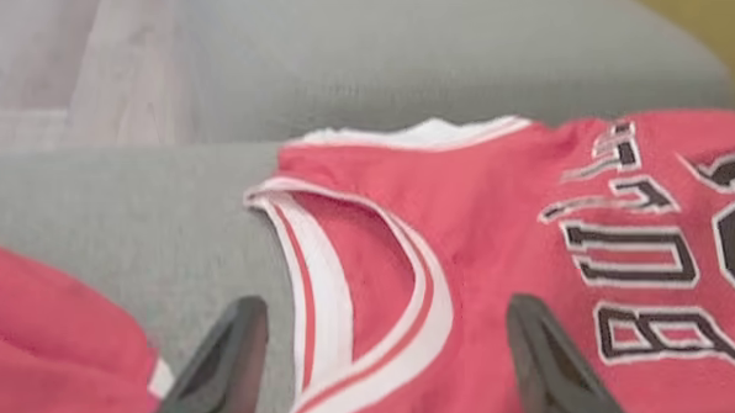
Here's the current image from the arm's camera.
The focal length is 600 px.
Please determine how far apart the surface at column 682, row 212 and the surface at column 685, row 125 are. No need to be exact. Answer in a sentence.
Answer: The Euclidean distance from the surface at column 682, row 212 to the surface at column 685, row 125 measures 8 centimetres.
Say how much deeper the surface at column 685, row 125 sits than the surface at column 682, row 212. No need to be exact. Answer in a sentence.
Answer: From the camera, the surface at column 685, row 125 is more distant than the surface at column 682, row 212 by 6 centimetres.
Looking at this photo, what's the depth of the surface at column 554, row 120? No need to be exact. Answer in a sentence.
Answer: The range from the camera to the surface at column 554, row 120 is 59 centimetres.
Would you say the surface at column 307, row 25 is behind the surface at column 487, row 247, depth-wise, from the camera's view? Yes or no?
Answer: Yes
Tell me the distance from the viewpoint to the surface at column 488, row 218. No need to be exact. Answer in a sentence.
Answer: The camera is separated from the surface at column 488, row 218 by 29 centimetres.
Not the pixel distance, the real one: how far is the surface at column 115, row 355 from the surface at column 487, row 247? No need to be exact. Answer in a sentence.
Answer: The surface at column 115, row 355 and the surface at column 487, row 247 are 16 centimetres apart.
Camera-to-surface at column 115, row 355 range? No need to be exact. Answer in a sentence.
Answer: From the lens, the surface at column 115, row 355 is about 18 centimetres away.
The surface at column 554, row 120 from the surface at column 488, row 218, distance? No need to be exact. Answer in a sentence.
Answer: The straight-line distance between the surface at column 554, row 120 and the surface at column 488, row 218 is 34 centimetres.
